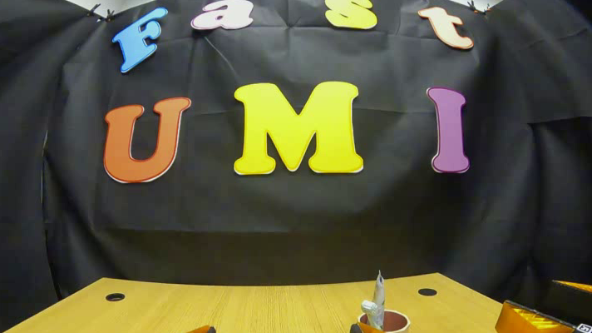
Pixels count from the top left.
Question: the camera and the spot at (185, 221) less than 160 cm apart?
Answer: Yep

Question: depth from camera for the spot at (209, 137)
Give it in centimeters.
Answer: 71.4 cm

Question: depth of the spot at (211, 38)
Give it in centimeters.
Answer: 76.2 cm

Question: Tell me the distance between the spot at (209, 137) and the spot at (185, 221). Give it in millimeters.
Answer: 272 mm

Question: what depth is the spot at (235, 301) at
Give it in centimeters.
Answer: 54.5 cm

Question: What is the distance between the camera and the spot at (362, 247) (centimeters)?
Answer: 71.5 cm

